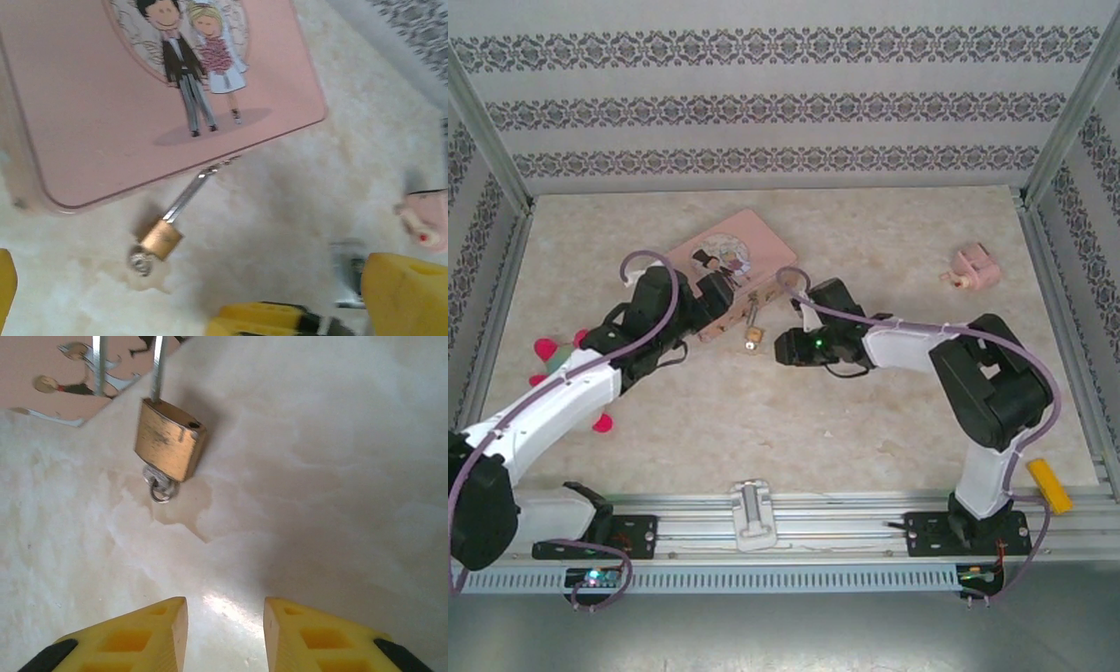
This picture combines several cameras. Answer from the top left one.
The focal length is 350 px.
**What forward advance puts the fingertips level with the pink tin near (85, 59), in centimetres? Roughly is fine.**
About 11 cm, forward only.

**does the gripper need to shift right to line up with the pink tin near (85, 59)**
nope

